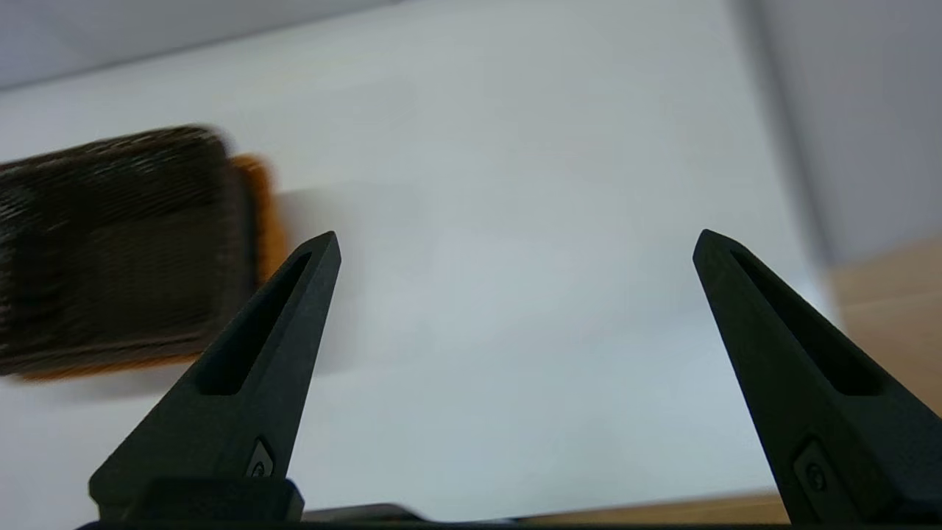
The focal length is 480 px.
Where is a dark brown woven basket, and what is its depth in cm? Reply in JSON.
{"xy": [129, 230], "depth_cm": 56.0}
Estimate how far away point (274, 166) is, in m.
0.608
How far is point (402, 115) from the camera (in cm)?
60.4
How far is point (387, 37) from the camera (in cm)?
64.2
